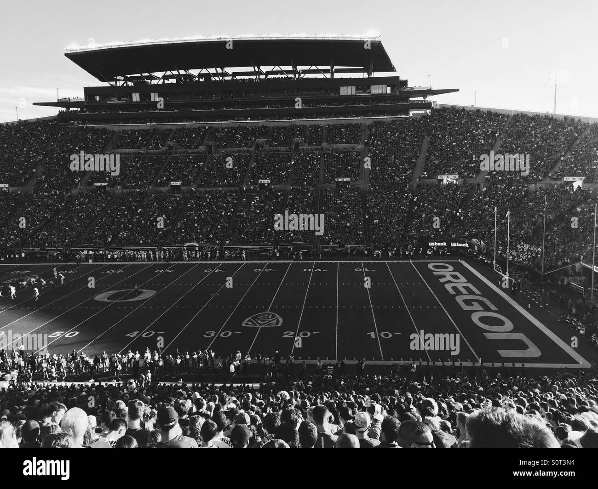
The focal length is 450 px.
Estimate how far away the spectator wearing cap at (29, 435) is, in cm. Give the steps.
Edge pixels: (30, 419), (30, 447)
True size ~ 32.6 cm
Apparent size = 447 - 419 = 28 px
Depth = focal length * true size / apparent size = 450 * 32.6 / 28 = 523.9 cm
